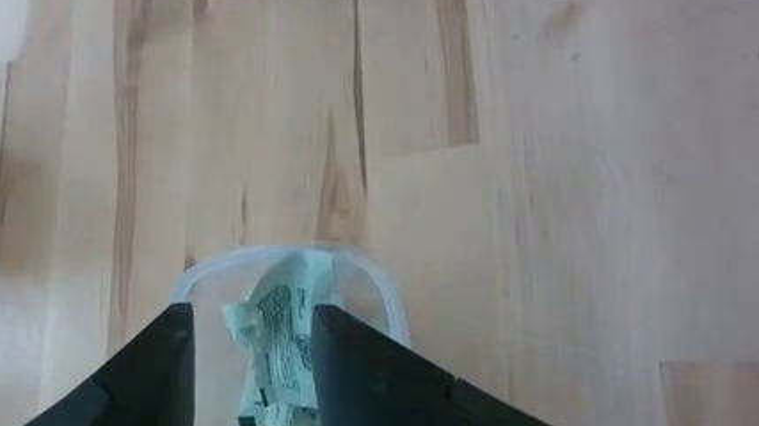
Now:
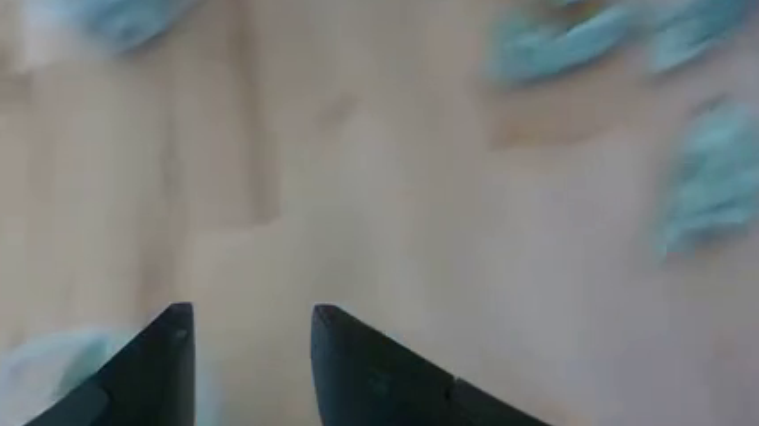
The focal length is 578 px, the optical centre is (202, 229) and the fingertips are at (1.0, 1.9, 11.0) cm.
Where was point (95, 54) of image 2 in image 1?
out of view
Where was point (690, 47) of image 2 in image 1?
out of view
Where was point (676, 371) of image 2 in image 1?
out of view
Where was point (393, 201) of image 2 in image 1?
[642, 118]
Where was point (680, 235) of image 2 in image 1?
out of view
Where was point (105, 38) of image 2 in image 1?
out of view
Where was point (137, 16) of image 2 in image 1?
out of view
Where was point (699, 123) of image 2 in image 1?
out of view
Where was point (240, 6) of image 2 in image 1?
out of view
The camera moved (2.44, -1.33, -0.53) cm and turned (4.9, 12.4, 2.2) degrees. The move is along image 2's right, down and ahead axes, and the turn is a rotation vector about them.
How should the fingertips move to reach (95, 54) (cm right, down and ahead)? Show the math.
Match in image 1: out of view, so can't triangulate
Depth: about 29.8 cm
Right of the camera = (x - centre x) * depth / focal length = (95 - 202) * 29.8 / 578 = -5.5 cm
Down from the camera = (y - centre y) * depth / focal length = (54 - 229) * 29.8 / 578 = -9.0 cm
Offset = (right, down, depth) - fingertips = (-5.5, -9.0, 29.8) - (1.0, 1.9, 11.0) = (-6.5, -10.9, 18.8) cm
Between the fingers? no
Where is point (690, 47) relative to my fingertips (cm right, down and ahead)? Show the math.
Match in image 1: out of view, so can't triangulate
Depth: about 20.0 cm
Right of the camera: about 17.1 cm
Down from the camera: about -6.4 cm
Offset = (right, down, depth) - fingertips = (17.1, -6.4, 20.0) - (1.0, 1.9, 11.0) = (16.1, -8.3, 9.0) cm
Between the fingers? no
